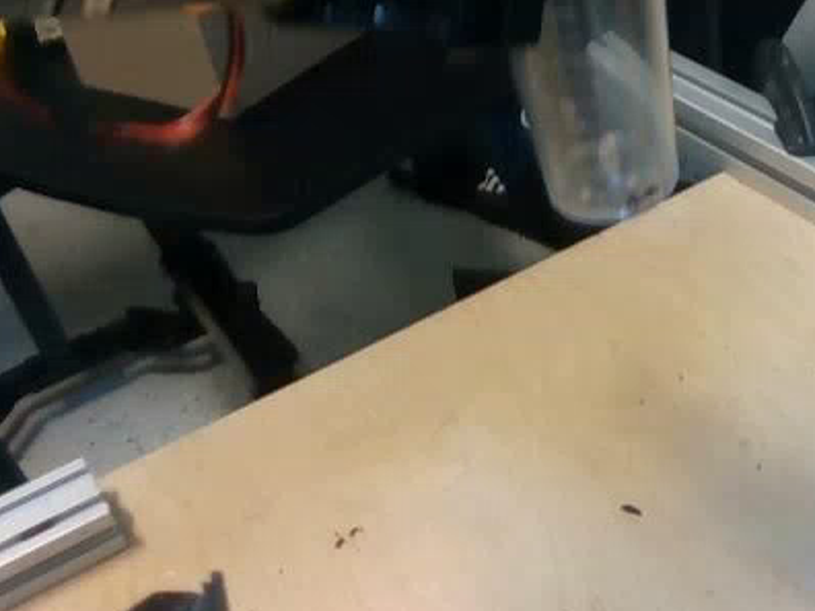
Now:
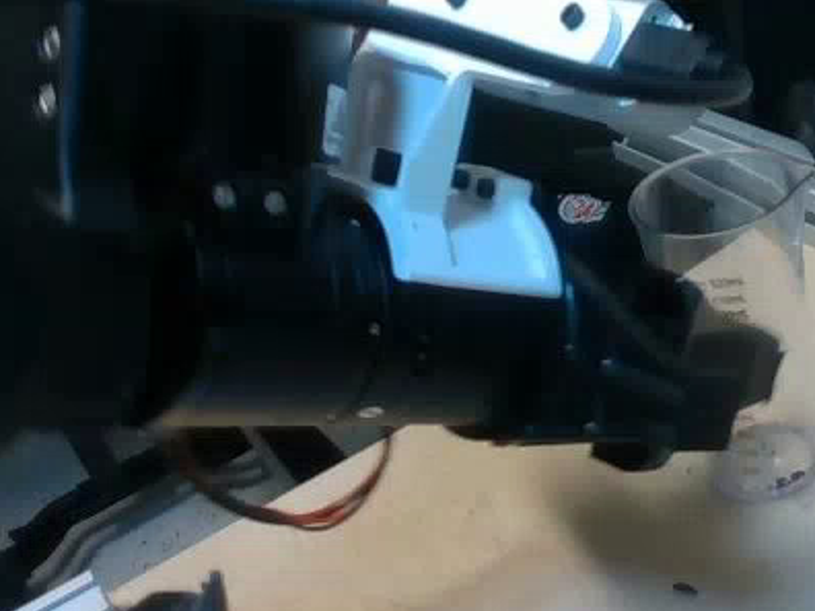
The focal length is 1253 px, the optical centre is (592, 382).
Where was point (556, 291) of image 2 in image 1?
moved
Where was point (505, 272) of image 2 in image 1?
moved
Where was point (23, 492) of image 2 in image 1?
out of view
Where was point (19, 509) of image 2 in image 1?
out of view
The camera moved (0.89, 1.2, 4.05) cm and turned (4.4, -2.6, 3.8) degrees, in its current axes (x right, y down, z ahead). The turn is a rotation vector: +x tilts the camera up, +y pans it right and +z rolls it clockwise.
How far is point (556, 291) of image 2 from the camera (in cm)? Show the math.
Same point in image 1: it moved, so can't triangulate
Depth ≈ 32.4 cm
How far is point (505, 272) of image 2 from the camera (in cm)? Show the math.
Same point in image 1: it moved, so can't triangulate
Depth ≈ 31.6 cm
